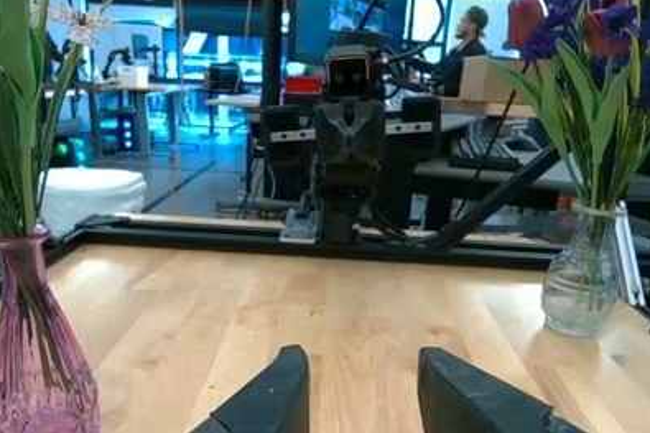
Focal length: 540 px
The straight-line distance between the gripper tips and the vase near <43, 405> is 29.0 centimeters.
